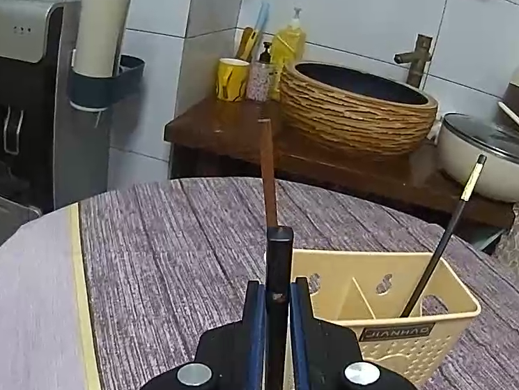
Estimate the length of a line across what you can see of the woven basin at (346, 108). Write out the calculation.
Actual size ≈ 34.5 cm
Edges: (279, 91), (429, 129)
Size in the image = √((429 − 279)² + (129 − 91)²) = 155 px
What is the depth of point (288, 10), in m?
1.185
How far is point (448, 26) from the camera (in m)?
1.120
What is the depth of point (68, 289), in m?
0.392
